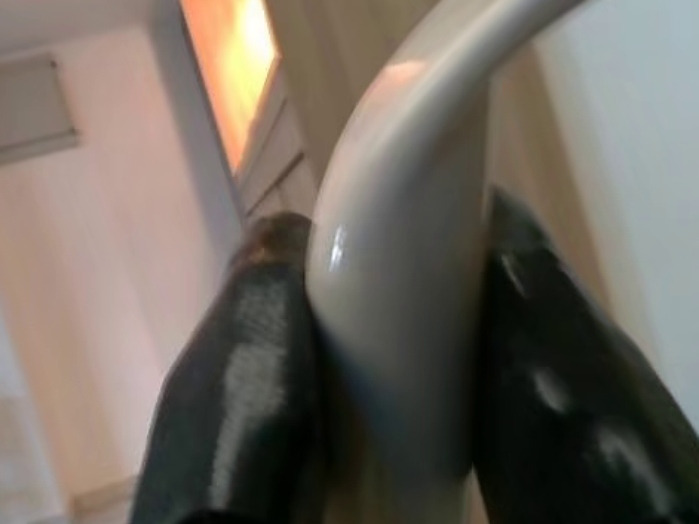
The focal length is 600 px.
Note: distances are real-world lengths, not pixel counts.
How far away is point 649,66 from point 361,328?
35.47 inches

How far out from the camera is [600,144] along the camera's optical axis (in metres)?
0.919

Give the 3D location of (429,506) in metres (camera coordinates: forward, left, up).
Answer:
(0.077, -0.010, -0.031)

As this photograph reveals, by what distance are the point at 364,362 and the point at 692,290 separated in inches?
35.67

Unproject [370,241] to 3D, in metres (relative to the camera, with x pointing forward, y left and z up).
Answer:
(0.062, -0.002, 0.002)

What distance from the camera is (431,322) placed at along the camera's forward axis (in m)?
0.066

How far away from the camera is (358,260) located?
6.3cm

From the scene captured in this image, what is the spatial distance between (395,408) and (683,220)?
0.883 meters

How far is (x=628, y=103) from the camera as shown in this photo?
85.8 cm

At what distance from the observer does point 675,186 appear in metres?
0.824

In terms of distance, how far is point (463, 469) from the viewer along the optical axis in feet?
0.245

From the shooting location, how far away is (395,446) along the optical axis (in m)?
0.072

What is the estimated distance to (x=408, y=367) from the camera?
67mm

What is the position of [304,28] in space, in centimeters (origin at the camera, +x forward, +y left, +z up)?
(93.7, 7.1, 37.2)

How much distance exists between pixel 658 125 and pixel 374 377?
887mm

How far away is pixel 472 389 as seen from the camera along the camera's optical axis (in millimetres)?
71

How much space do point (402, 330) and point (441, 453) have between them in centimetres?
1.8

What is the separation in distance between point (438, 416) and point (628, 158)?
0.909 metres
